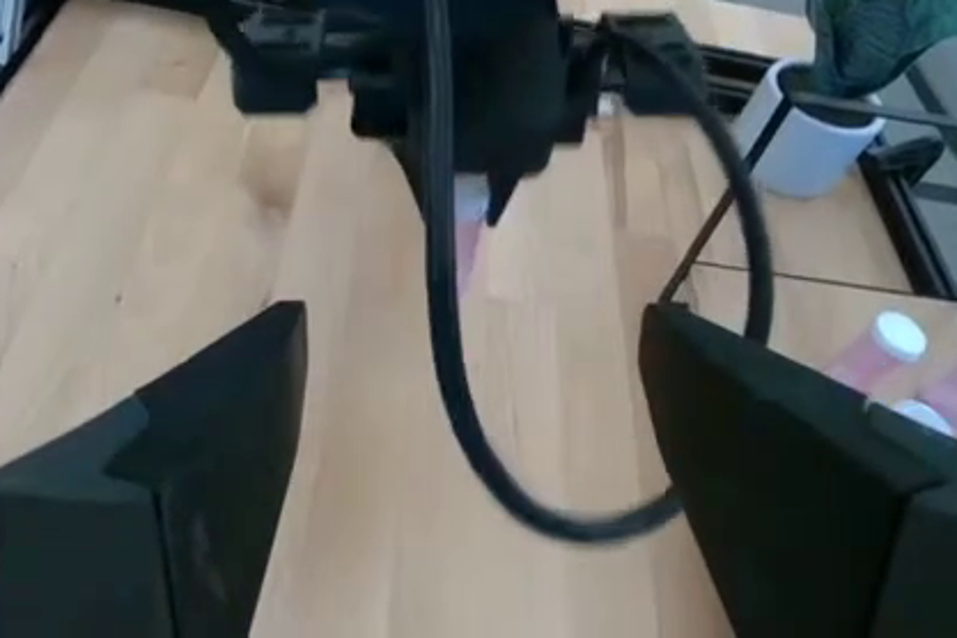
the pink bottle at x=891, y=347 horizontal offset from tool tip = 25 centimeters right
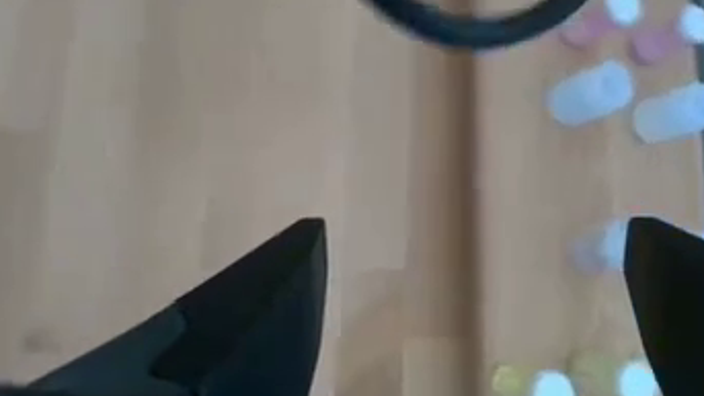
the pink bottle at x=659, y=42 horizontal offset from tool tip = 18 centimeters right
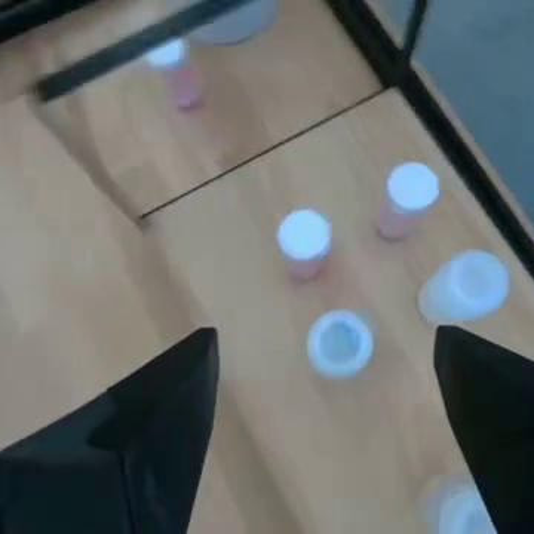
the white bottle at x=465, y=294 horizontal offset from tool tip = 8 centimeters right
